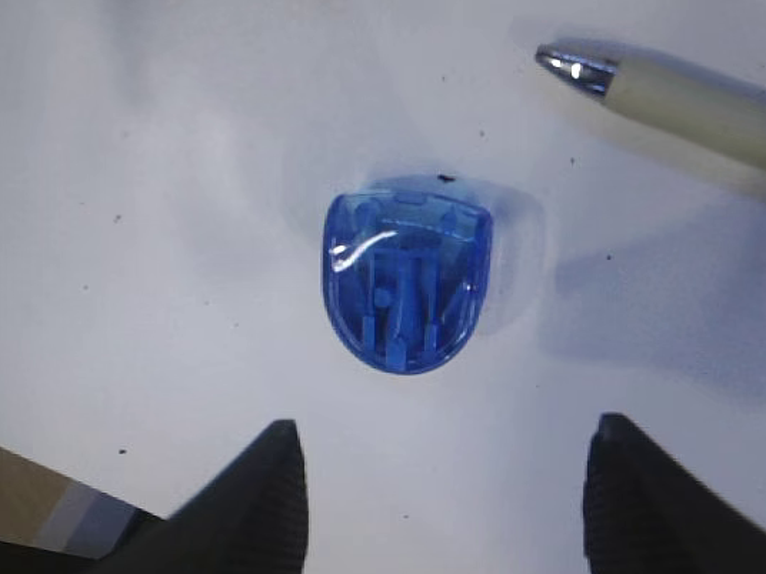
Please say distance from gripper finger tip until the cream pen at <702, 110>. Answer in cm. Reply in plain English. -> The cream pen at <702, 110> is 8.1 centimeters away.
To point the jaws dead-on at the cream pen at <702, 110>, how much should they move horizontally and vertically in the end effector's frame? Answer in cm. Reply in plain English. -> Move the gripper 5.2 centimeters to the right and 4.8 centimeters up.
